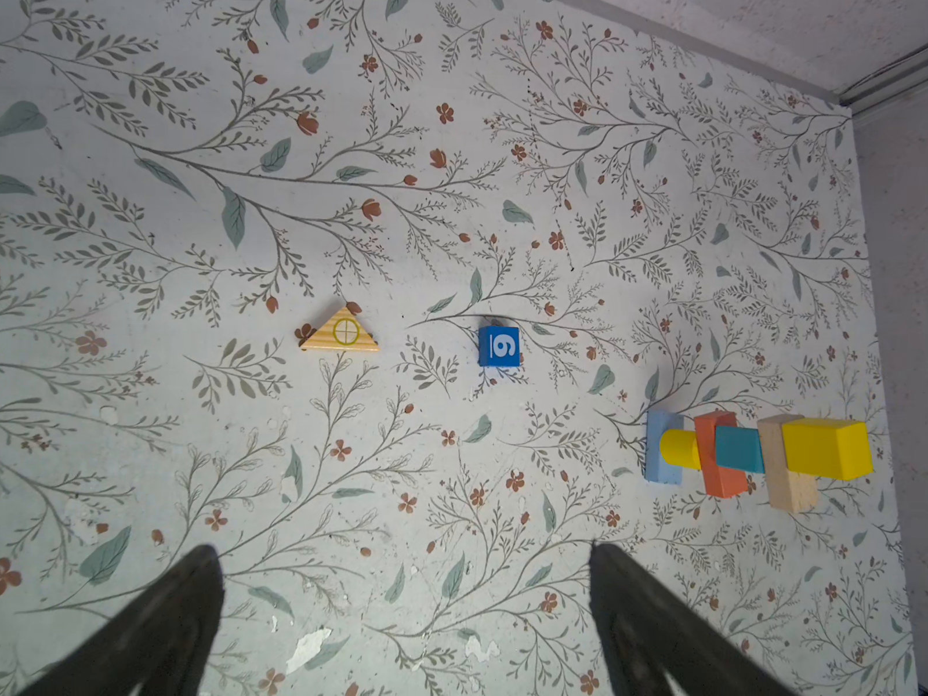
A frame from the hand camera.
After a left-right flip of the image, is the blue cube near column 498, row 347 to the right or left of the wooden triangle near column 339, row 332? Left.
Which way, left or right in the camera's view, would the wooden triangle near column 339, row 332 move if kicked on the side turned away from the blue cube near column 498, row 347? Right.
